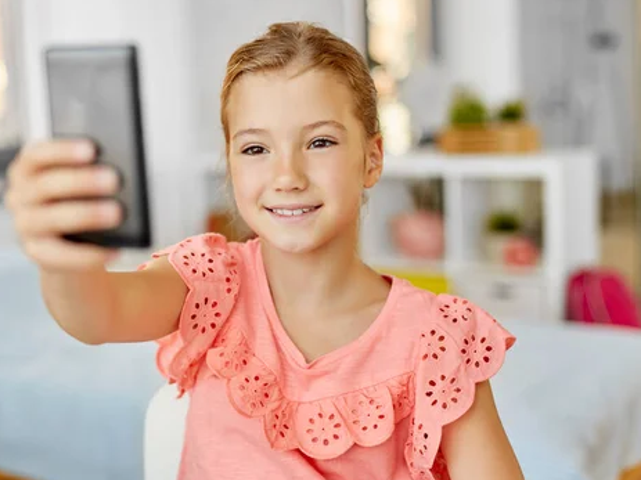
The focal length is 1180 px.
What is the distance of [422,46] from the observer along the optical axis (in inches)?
196

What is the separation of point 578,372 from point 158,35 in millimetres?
1989

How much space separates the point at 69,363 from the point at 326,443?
54.0 inches

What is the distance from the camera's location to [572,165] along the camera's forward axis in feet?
11.3

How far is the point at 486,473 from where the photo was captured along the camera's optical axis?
3.29 feet

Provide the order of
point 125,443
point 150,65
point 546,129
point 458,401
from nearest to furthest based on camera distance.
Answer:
point 458,401
point 125,443
point 150,65
point 546,129

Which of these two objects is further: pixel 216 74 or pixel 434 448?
pixel 216 74

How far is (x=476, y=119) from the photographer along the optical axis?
360 centimetres

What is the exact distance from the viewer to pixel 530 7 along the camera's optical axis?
6.24 metres

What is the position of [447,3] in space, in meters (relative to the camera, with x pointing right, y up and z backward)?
(0.53, 0.98, -4.93)

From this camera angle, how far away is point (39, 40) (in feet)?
10.9

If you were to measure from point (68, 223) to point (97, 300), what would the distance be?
0.24m

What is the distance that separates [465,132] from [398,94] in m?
0.80

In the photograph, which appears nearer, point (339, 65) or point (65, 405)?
point (339, 65)

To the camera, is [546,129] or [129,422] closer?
[129,422]

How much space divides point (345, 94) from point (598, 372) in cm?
128

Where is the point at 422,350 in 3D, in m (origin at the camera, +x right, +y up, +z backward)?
(0.09, -0.10, -1.04)

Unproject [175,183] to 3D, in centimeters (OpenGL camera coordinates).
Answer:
(-46, 18, -373)

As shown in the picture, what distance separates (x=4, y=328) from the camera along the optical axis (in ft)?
8.40

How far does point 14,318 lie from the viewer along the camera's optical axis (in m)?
2.62

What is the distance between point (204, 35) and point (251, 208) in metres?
2.86

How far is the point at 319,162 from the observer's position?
1.00 metres

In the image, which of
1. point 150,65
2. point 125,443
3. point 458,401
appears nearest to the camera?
point 458,401
